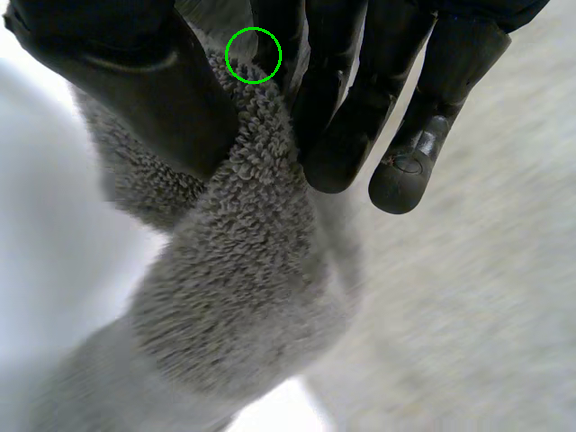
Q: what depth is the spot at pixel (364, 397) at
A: Around 59.1 cm.
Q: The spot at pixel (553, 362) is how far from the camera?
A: Around 52.4 cm.
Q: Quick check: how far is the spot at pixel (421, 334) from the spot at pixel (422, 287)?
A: Around 7.6 cm.
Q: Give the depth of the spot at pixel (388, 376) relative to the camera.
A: Around 58.5 cm.
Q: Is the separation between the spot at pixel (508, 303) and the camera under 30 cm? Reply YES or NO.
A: NO.
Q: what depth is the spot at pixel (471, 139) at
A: Around 59.7 cm.
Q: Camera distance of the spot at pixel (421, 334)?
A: Around 57.9 cm.
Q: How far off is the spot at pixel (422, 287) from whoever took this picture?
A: Around 58.8 cm.
